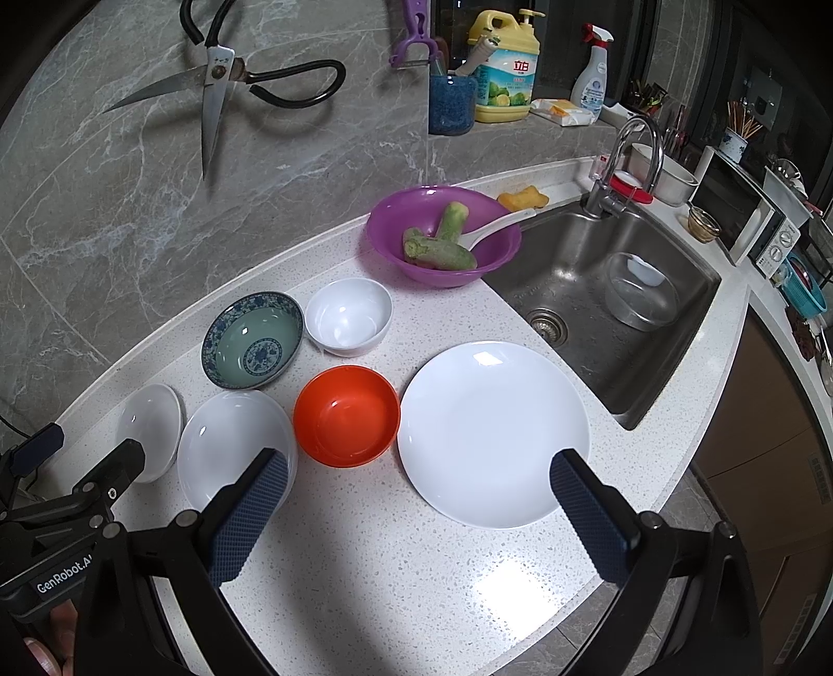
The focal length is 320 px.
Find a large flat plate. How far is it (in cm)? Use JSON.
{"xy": [492, 432], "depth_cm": 28.1}
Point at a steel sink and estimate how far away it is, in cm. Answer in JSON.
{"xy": [590, 351], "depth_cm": 65.9}
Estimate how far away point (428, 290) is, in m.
0.411
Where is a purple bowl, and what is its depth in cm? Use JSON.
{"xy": [444, 277], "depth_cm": 36.5}
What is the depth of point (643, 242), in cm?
67.2
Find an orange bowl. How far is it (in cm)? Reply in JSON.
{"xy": [346, 416], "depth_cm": 30.7}
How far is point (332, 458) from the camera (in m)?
0.274
